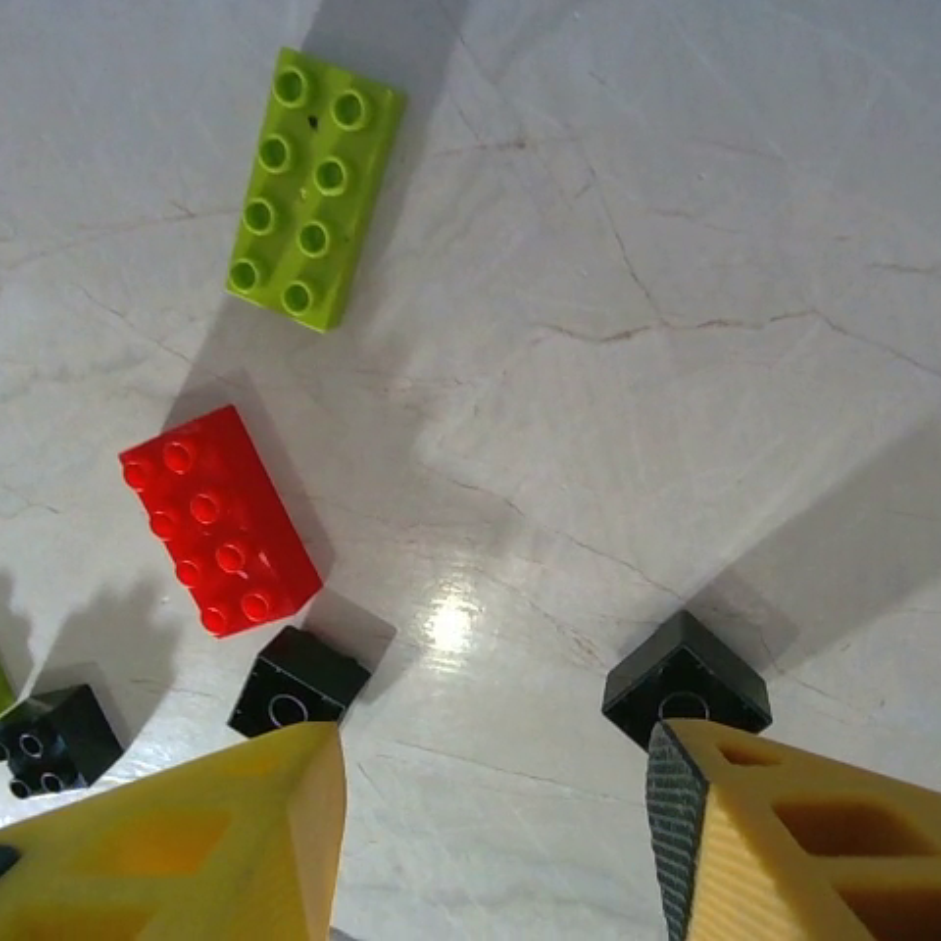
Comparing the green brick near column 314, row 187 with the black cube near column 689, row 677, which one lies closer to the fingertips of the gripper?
the black cube

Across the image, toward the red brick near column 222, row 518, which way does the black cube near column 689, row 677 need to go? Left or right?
left

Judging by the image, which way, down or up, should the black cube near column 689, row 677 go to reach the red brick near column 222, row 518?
up

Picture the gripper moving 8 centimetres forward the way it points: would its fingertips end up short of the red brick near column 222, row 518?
yes

